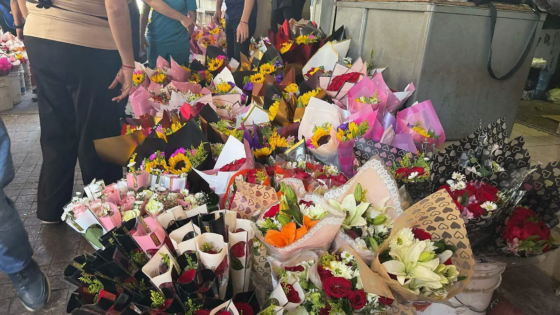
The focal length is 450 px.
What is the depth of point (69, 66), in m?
2.710
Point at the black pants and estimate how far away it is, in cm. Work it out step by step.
Position in the image: (72, 117)
Opposite edges: (59, 220), (75, 45)
Size in the image = sqrt((75 - 59)^2 + (220 - 45)^2) = 176 px
Actual size ≈ 112.6 cm
Distance = focal length * actual size / size in the image = 450 * 112.6 / 176 = 287.9 cm
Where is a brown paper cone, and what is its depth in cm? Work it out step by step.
Position in the image: (439, 227)
Opposite edges: (417, 300), (445, 190)
Size in the image = sqrt((445 - 417)^2 + (300 - 190)^2) = 114 px
Actual size ≈ 35.6 cm
Distance = focal length * actual size / size in the image = 450 * 35.6 / 114 = 140.5 cm
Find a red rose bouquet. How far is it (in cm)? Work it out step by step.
Position in the image: (526, 234)
Opposite edges: (505, 220), (549, 250)
Size in the image = sqrt((549 - 505)^2 + (250 - 220)^2) = 53 px
Actual size ≈ 18.8 cm
Distance = focal length * actual size / size in the image = 450 * 18.8 / 53 = 159.6 cm
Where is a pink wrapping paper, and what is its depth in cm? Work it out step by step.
Position in the image: (426, 120)
Opposite edges: (400, 110), (444, 138)
Size in the image = sqrt((444 - 400)^2 + (138 - 110)^2) = 52 px
Actual size ≈ 25.2 cm
Distance = focal length * actual size / size in the image = 450 * 25.2 / 52 = 218.1 cm
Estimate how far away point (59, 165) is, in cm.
302.7
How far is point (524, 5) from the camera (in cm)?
274.6
